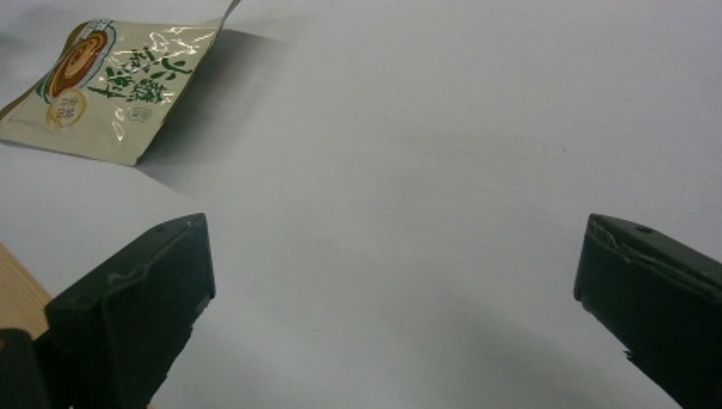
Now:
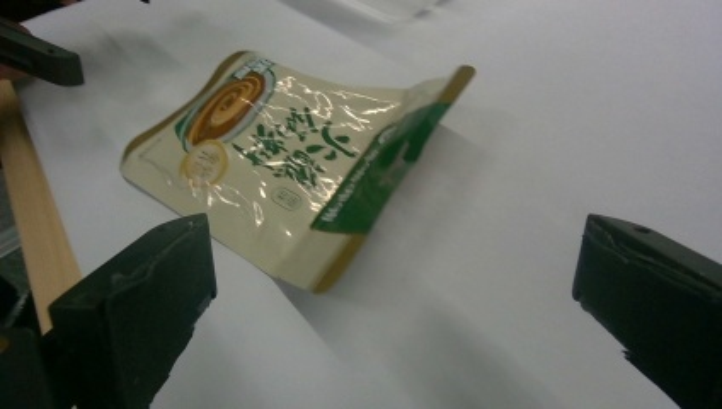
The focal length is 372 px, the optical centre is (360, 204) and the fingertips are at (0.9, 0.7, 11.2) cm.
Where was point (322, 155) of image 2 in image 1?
[164, 78]
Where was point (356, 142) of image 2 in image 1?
[190, 63]
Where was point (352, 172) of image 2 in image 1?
[188, 83]
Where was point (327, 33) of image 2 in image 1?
out of view
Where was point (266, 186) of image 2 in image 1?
[122, 110]
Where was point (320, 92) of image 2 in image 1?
[155, 33]
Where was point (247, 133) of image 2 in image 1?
[98, 76]
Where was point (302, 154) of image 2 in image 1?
[147, 80]
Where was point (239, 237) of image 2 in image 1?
[108, 151]
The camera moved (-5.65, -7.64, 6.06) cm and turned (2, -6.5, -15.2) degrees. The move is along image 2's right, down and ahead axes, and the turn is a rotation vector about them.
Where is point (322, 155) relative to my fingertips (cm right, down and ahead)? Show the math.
Match in image 1: (164, 78)
Lens distortion: small
With the camera's turn undone = (164, 78) rotated by (-2, 6.5, 15.2) degrees = (252, 59)
Disparity in y = 59 − 155 = -96 px
Pixels from centre = 59 − 204 = -145 px
Depth = (focal length × move down − pixels from centre × move ahead) ÷ disparity = (372 × (-7.64) − (-145) × 6.06) ÷ (-96) = (-2842.08 − (-878.7)) ÷ (-96) = -1963.38 ÷ (-96) = 20.5 cm
Right of the camera = (x − centre x) × depth ÷ focal length = (322 − 360) × 20.5 ÷ 372 = -2.1 cm
Down from the camera = (y − centre y) × depth ÷ focal length = (155 − 204) × 20.5 ÷ 372 = -2.7 cm
Offset = (right, down, depth) − fingertips = (-2.1, -2.7, 20.5) − (0.9, 0.7, 11.2) = (-3.0, -3.4, 9.3) cm
Would closing now pinch that exact spot? no
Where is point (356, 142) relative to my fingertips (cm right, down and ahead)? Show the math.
Match in image 1: (190, 63)
Lens distortion: small
With the camera's turn undone = (190, 63) rotated by (-2, 6.5, 15.2) degrees = (278, 50)
Disparity in y = 50 − 142 = -92 px
Pixels from centre = 50 − 204 = -154 px
Depth = (focal length × move down − pixels from centre × move ahead) ÷ disparity = (372 × (-7.64) − (-154) × 6.06) ÷ (-92) = (-2842.08 − (-933.24)) ÷ (-92) = -1908.84 ÷ (-92) = 20.7 cm
Right of the camera = (x − centre x) × depth ÷ focal length = (356 − 360) × 20.7 ÷ 372 = -0.2 cm
Down from the camera = (y − centre y) × depth ÷ focal length = (142 − 204) × 20.7 ÷ 372 = -3.4 cm
Offset = (right, down, depth) − fingertips = (-0.2, -3.4, 20.7) − (0.9, 0.7, 11.2) = (-1.1, -4.1, 9.5) cm
Would closing now pinch that exact spot? no
